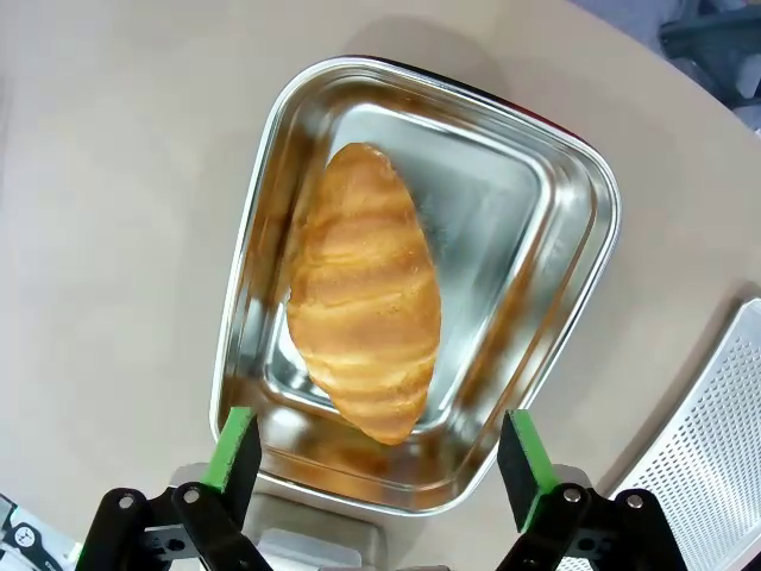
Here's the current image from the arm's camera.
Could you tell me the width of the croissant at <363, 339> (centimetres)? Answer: 6 cm.
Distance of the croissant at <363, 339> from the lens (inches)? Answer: 7 in.
